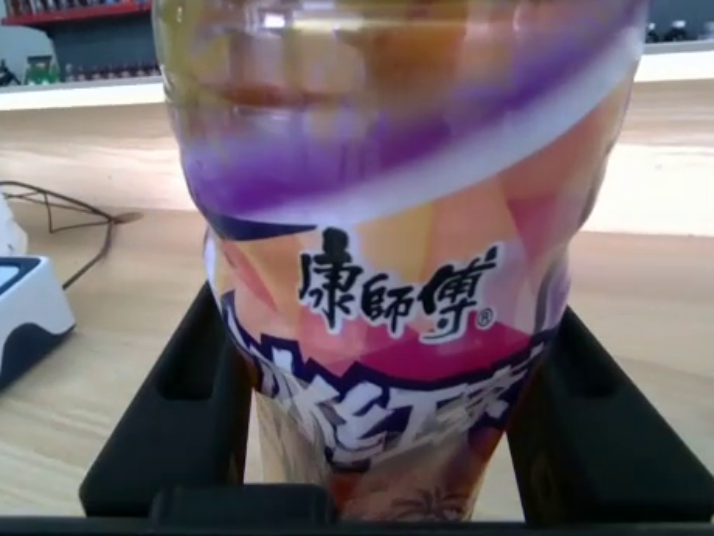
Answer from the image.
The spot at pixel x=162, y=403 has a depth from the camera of 77 mm.
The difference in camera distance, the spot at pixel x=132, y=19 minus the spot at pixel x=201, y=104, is 1895 mm.
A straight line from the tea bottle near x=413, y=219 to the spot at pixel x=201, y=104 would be 30 mm long.
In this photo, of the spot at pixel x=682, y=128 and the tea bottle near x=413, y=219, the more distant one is the spot at pixel x=682, y=128.
